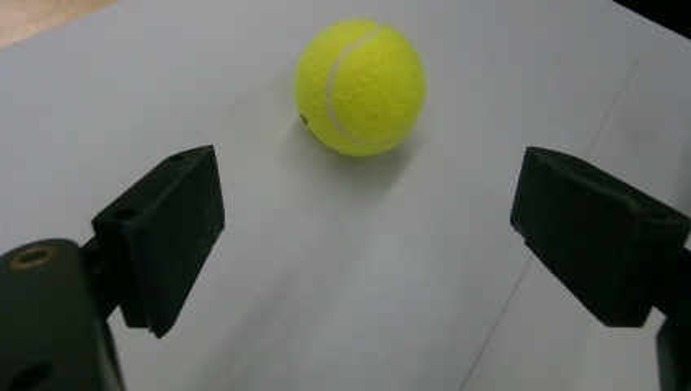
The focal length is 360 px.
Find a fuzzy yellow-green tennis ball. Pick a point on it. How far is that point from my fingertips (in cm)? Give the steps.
Where the fingertips would meet: at (361, 180), depth ≈ 10.8 cm
Fuzzy yellow-green tennis ball: at (359, 82), depth ≈ 15.1 cm
Ahead = object depth - fingertip depth = 15.1 - 10.8 = 4.3 cm
Right of the fingertips ≈ 0.1 cm
Down from the fingertips ≈ -4.4 cm
Straight-line distance = √(ahead² + right² + down²) = √(4.3² + 0.1² + (-4.4)²) = 6.2 cm
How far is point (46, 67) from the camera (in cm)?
20.2
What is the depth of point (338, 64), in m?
0.153
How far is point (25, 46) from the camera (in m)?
0.207
